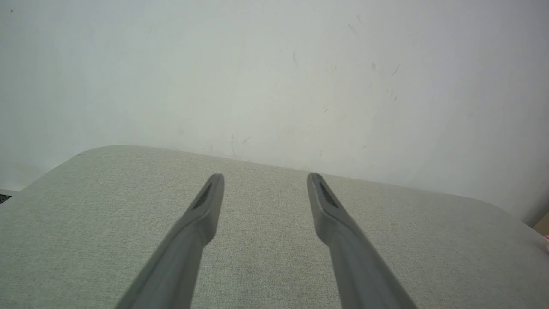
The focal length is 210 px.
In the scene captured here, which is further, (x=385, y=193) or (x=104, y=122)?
(x=104, y=122)

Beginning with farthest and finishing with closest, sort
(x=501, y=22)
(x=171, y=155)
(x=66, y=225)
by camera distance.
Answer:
(x=501, y=22)
(x=171, y=155)
(x=66, y=225)

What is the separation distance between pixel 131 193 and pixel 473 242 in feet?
1.889

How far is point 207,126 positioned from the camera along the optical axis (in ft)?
1.909

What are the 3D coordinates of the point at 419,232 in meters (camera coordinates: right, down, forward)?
(0.245, 0.117, 0.349)

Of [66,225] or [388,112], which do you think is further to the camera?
[388,112]

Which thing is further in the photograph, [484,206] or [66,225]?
[484,206]

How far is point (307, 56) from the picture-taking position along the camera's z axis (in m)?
0.511

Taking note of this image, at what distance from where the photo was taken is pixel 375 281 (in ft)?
0.182

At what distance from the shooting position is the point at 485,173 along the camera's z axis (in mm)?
718

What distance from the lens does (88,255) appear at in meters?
0.211

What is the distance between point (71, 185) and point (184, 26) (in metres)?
0.392

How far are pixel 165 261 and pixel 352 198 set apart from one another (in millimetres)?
396

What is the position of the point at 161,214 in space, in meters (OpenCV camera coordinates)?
(-0.150, 0.067, 0.275)

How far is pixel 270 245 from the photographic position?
0.263 meters

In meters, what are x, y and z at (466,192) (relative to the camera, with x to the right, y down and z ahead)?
(0.709, 0.108, 0.751)

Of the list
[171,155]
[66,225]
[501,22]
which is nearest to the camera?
[66,225]

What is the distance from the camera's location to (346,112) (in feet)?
1.917

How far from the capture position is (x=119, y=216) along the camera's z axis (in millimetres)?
262

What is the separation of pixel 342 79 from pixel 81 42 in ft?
2.075

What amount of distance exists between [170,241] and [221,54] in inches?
20.62

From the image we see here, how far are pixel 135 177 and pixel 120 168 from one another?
4.8 cm

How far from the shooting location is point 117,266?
206mm
